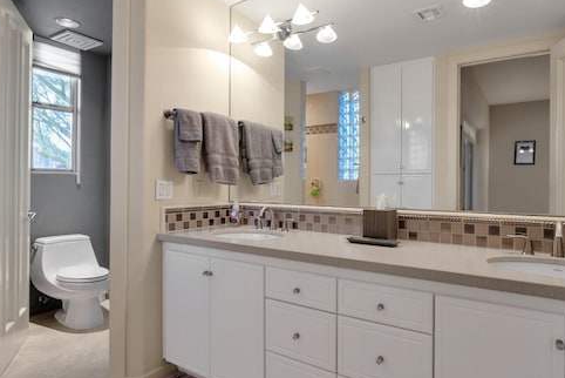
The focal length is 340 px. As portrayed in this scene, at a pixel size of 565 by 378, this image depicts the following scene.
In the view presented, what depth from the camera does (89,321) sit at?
8.96 ft

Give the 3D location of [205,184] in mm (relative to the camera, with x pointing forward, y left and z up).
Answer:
(2233, 495, 28)

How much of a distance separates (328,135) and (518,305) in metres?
1.34

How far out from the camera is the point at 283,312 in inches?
57.2

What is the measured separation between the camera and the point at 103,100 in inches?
131

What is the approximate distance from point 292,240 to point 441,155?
0.87 m

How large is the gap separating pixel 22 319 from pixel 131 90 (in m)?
1.80

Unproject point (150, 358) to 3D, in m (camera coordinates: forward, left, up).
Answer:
(1.92, 0.72, -0.93)

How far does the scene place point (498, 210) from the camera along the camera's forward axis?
4.80 feet

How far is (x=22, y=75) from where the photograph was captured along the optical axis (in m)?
2.27

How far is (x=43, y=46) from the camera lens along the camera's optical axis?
294 cm

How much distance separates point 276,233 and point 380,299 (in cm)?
96

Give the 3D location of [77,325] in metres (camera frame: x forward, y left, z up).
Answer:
(2.71, 1.57, -1.05)

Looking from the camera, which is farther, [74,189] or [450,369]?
[74,189]

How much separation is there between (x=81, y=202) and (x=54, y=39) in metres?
1.41

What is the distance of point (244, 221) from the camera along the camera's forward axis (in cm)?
237

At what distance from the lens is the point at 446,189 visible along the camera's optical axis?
1629 mm

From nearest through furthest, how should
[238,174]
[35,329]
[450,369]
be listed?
[450,369], [238,174], [35,329]

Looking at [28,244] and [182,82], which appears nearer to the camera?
[182,82]

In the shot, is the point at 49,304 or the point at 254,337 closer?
the point at 254,337

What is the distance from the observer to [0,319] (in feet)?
6.65

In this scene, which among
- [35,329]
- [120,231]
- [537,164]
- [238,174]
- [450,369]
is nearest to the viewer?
[450,369]

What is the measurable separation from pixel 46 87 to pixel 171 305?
2.39 metres
